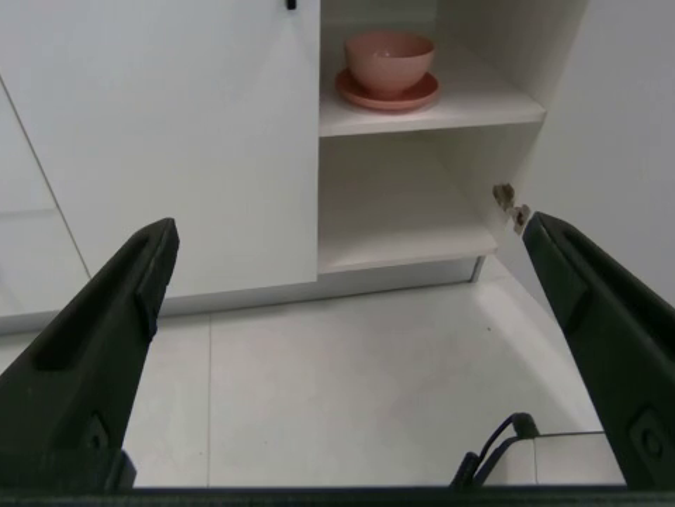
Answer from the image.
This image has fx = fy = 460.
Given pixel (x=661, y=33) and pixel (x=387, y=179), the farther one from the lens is pixel (x=387, y=179).
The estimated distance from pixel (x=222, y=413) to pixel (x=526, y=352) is 58 centimetres.
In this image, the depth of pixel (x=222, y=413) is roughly 77 centimetres.
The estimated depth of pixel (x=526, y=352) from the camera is 89 centimetres.
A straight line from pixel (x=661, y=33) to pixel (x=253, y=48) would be 49 centimetres long.
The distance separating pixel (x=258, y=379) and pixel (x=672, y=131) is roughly 71 centimetres.
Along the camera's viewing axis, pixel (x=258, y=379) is 82 centimetres out.
